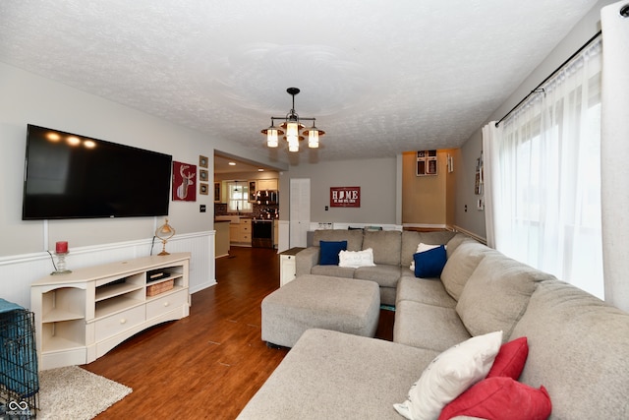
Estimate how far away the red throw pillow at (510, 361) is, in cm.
99.2
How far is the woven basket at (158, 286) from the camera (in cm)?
276.1
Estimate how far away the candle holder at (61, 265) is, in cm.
227.9
